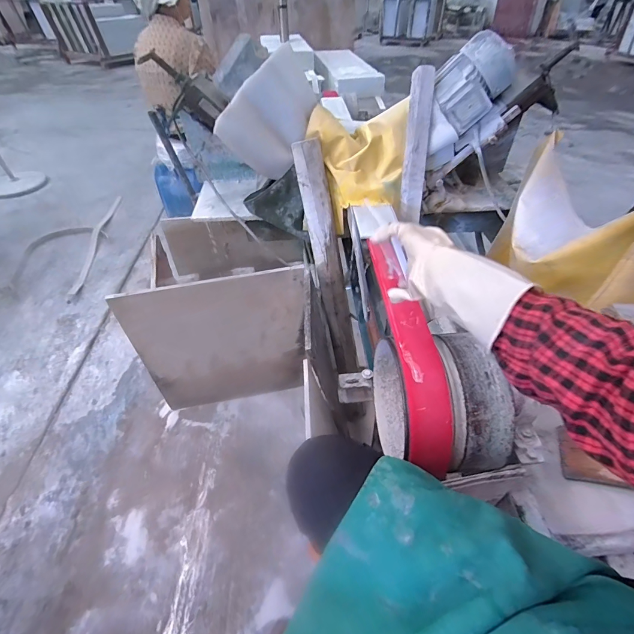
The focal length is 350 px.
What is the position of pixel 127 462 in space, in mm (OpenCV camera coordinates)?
(-663, 511, 1215)

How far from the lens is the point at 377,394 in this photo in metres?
0.828

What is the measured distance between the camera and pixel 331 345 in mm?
1135

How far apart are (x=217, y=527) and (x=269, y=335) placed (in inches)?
24.49

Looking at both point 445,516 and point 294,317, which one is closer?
point 445,516

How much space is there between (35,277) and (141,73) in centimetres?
121.4

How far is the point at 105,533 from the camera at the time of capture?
3.497ft

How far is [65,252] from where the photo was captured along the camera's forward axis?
6.709 feet

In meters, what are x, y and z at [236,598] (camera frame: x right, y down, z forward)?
(-0.226, 0.792, 0.973)

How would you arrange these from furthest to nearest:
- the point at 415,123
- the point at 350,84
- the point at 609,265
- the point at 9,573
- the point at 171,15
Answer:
the point at 350,84
the point at 171,15
the point at 9,573
the point at 415,123
the point at 609,265

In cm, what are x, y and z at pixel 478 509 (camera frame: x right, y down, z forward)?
(19.1, 22.7, 40.9)

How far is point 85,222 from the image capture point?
224.1cm

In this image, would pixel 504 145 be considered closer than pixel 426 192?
No

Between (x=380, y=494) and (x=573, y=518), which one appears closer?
(x=380, y=494)

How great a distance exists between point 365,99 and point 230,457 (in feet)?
7.084

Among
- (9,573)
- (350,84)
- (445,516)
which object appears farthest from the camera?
(350,84)

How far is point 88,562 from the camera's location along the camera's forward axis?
1.017 metres

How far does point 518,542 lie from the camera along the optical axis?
0.379 metres

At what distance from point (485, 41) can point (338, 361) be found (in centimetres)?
93.9

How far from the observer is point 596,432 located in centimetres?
28.2

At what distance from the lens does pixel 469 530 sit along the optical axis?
38.0cm

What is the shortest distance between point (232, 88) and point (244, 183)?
360mm

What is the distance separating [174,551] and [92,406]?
2.166 feet
